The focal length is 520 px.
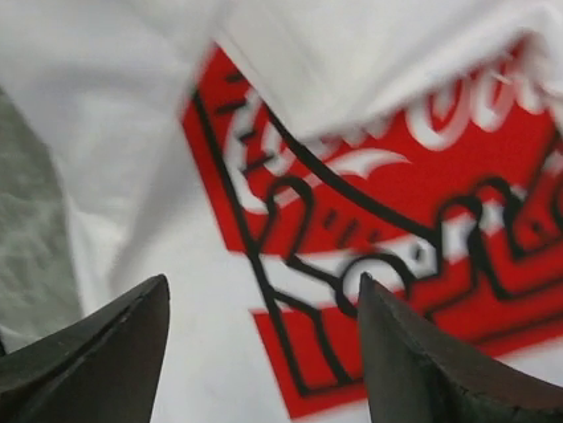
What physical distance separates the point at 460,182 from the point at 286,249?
0.100 meters

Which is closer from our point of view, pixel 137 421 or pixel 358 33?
pixel 137 421

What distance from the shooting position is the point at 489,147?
274 millimetres

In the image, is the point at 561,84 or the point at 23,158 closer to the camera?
the point at 561,84

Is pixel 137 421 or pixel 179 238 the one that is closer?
pixel 137 421

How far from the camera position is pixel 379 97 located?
0.264 m

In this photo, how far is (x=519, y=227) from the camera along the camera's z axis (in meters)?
0.274

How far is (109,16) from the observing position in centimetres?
29.5

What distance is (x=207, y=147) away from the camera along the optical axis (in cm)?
29.2

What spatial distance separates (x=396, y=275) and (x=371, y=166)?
60 mm

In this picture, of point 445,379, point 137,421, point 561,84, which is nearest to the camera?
point 445,379

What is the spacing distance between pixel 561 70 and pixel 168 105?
0.208 m

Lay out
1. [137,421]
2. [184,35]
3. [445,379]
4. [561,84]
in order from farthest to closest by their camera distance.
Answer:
[184,35] → [561,84] → [137,421] → [445,379]

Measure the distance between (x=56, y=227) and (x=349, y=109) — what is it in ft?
0.602

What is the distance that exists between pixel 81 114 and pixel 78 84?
0.057ft

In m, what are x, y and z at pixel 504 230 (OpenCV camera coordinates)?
(0.118, 0.010, 0.275)

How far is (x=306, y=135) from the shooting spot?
11.06 inches

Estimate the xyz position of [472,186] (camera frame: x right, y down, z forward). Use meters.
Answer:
(0.101, -0.013, 0.276)

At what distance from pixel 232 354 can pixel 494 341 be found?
0.474 feet

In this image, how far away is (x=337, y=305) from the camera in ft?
0.943

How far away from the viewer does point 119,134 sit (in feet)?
0.975

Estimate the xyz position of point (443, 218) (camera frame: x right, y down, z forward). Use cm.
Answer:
(8.6, 0.4, 27.8)

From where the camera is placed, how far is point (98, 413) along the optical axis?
3.61 inches
